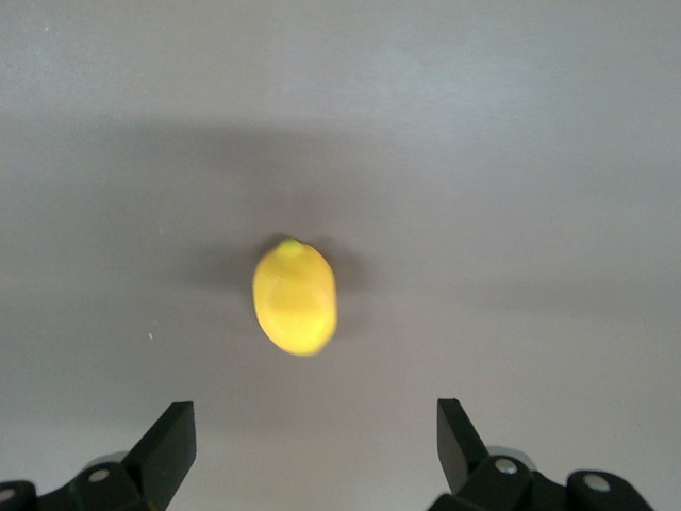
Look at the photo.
**Shift the hand to face the lemon: how much over and up or down?**
2.2 cm left, 2.7 cm up

**How far is the lemon beyond where the jaws currently end, along the gripper axis?**
12.8 cm

